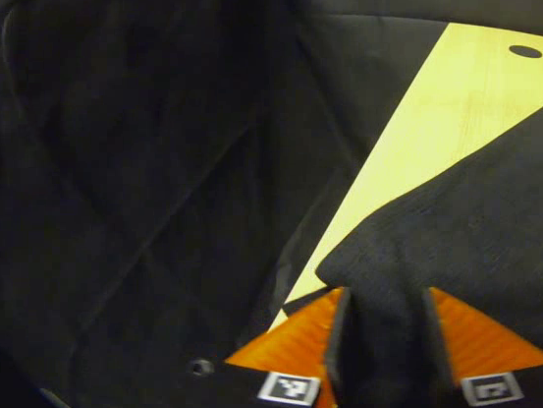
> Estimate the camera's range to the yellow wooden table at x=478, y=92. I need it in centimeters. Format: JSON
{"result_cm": 24.1}
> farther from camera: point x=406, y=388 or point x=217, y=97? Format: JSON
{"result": "point x=217, y=97"}
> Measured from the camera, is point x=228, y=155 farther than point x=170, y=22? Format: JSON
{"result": true}
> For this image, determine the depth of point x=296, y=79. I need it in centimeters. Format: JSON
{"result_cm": 70.6}
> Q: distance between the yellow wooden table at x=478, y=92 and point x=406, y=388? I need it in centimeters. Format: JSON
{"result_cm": 30.2}
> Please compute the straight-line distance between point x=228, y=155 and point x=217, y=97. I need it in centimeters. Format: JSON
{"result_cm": 11.3}
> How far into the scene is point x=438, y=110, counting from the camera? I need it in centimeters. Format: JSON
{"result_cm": 23.7}
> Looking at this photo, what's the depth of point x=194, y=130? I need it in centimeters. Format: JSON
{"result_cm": 45.1}
